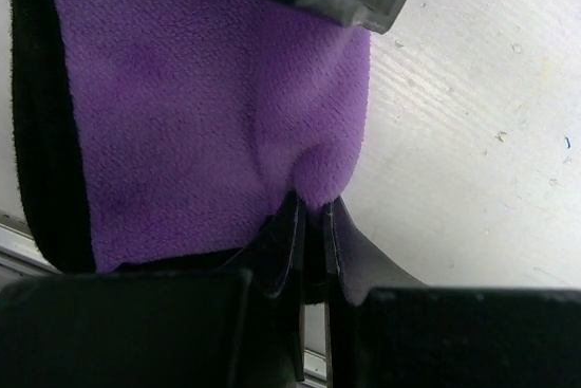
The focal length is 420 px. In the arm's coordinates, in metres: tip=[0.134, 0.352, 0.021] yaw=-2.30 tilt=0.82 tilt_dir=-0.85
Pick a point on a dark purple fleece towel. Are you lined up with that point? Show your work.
Dark purple fleece towel: pixel (220, 98)
Spot straight below the gripper: (311, 197)
Offset right in the picture ≈ -0.031 m
Offset up in the picture ≈ 0.036 m
Picture right, in the arm's axes = (cos(yaw), sin(yaw)) = (cos(-2.30), sin(-2.30)) = (-0.666, -0.746)
Picture up, in the arm's axes = (-sin(yaw), cos(yaw)) = (0.746, -0.666)
Move = offset right · picture right + offset up · picture up = -0.031 · (-0.666, -0.746) + 0.036 · (0.746, -0.666) = (0.048, -0.001) m
Target = tip + move = (0.134, 0.352) + (0.048, -0.001) = (0.182, 0.351) m
Length of the move = √(0.048² + (-0.001)²) = 0.048 m
Lined up (within 0.02 m)? 0.048 ≥ 0.02, so no
